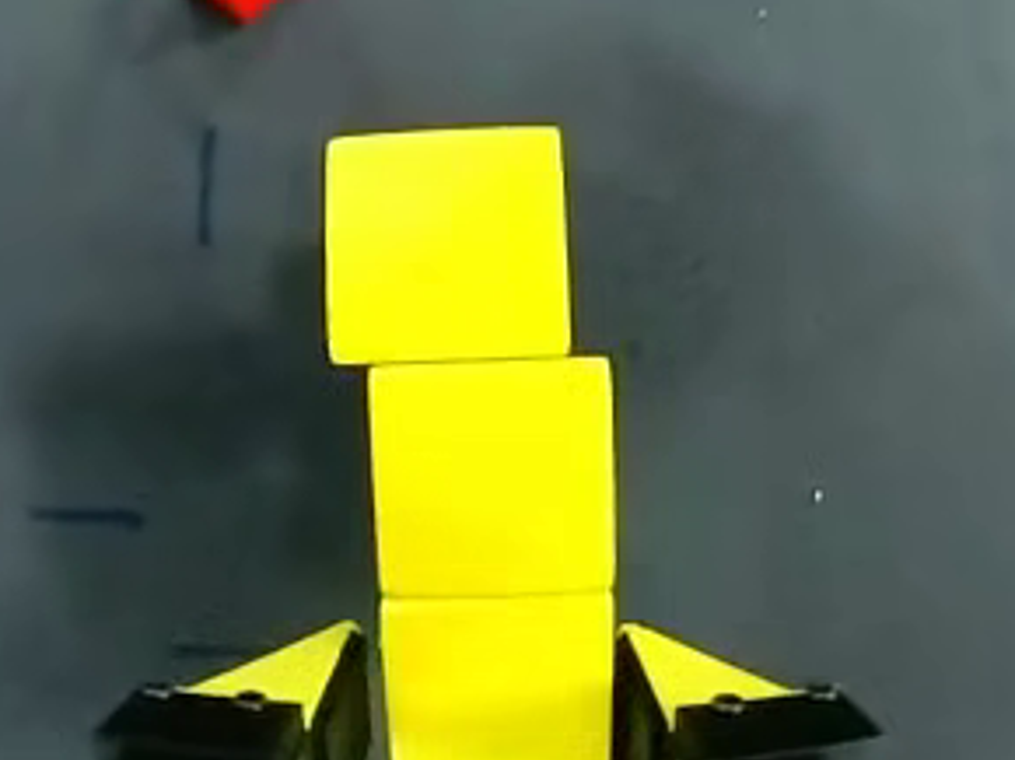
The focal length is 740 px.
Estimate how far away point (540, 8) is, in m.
0.184
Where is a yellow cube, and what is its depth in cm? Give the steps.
Position in the image: (446, 218)
Edge pixels: (327, 250), (565, 240)
Size in pixels = √((565 − 327)² + (250 − 240)²) = 238 px
Actual size ≈ 3.0 cm
Depth = focal length × actual size ÷ size in pixels = 740 × 3.0 ÷ 238 = 9.3 cm
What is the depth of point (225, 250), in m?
0.180
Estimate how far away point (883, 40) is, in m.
0.186
